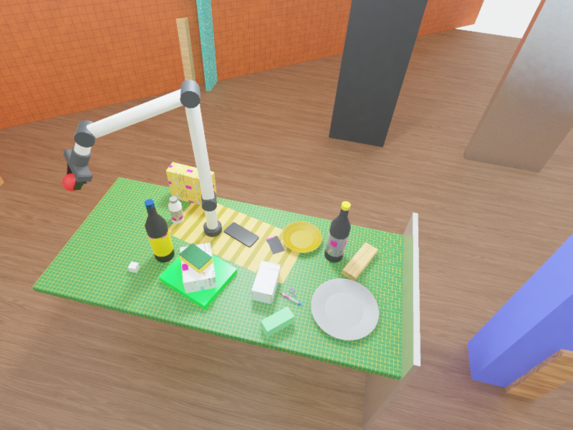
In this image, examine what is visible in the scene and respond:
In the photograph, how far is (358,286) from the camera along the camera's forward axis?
1448mm

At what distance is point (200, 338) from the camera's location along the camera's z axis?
6.384 ft

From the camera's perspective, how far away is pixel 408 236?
1.554 m

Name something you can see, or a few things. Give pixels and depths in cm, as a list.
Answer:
- box (186, 183): 162.4 cm
- bottle (175, 210): 156.6 cm
- block (277, 322): 129.8 cm
- sponge (195, 258): 135.0 cm

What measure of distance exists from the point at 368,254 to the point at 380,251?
81 millimetres

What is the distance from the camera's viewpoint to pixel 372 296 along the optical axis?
142.0 centimetres

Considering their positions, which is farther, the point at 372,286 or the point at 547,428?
the point at 547,428

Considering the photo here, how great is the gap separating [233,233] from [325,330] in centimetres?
55.5

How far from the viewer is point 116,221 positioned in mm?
1616

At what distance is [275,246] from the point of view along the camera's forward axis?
5.154 ft

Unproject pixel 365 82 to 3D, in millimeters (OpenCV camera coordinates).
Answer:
(573, -956, 2753)

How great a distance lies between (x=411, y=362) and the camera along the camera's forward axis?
1165 mm

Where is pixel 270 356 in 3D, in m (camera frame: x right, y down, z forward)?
(-0.081, 0.708, 1.904)

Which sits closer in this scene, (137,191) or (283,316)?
(283,316)

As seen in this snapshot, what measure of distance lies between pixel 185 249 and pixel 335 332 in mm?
609

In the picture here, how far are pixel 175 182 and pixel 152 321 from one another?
812 millimetres

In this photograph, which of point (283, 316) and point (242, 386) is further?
point (242, 386)

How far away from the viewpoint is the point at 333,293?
1434mm
